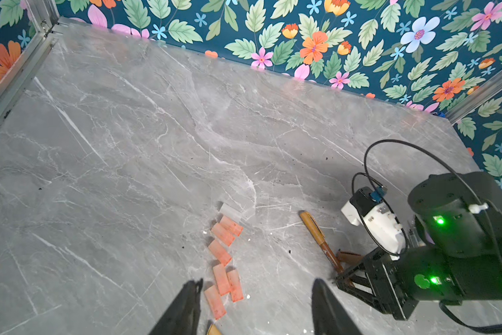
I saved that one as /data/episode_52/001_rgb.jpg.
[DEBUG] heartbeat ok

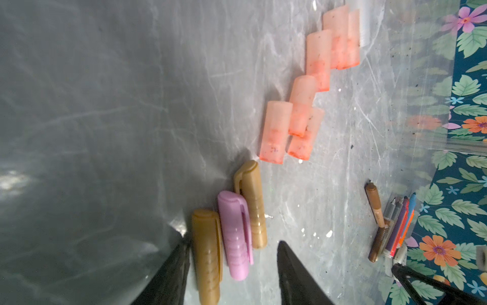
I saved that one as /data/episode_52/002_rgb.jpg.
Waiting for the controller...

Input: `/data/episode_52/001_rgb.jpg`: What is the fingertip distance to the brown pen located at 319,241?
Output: The gap is 12.8 inches.
